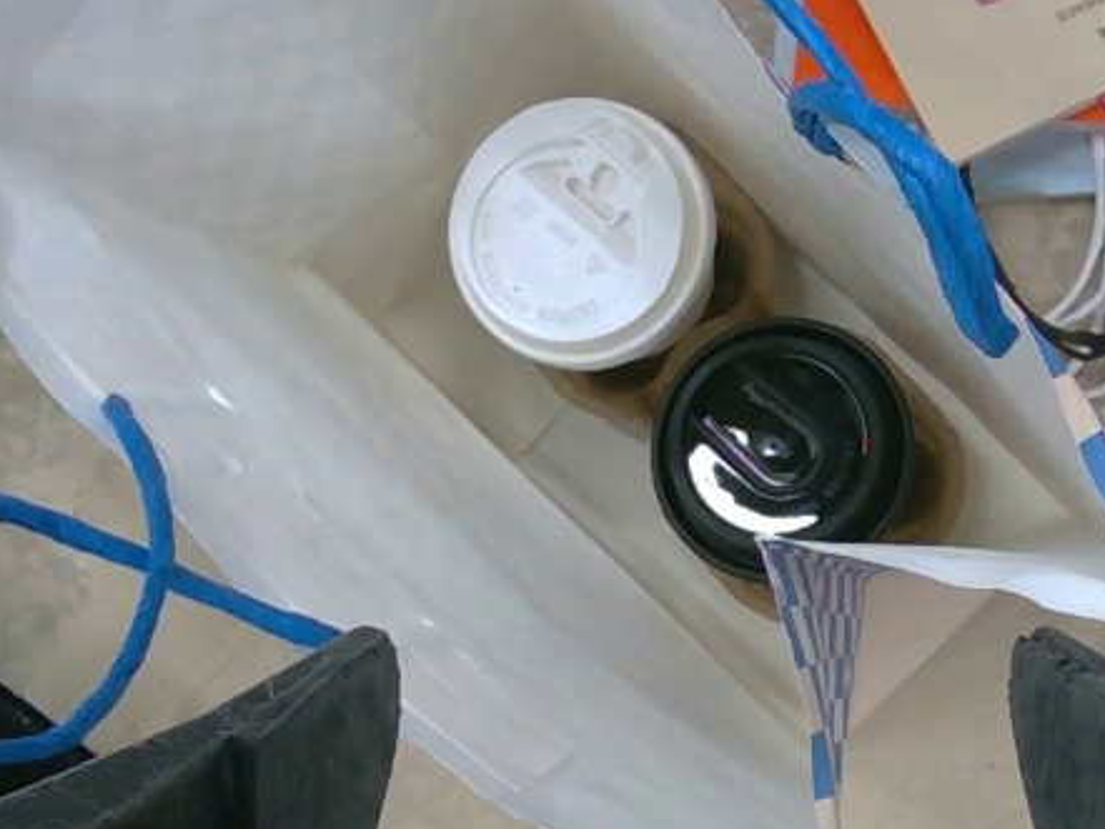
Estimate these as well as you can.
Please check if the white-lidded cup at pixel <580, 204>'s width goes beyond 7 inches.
No.
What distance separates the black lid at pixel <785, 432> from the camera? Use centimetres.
Approximately 35.1 centimetres.
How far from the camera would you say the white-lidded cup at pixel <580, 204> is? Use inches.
Approximately 13.9 inches.
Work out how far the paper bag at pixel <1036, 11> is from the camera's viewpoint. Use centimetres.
Approximately 42.8 centimetres.
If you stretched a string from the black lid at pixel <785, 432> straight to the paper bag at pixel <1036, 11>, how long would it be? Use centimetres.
Approximately 21.8 centimetres.
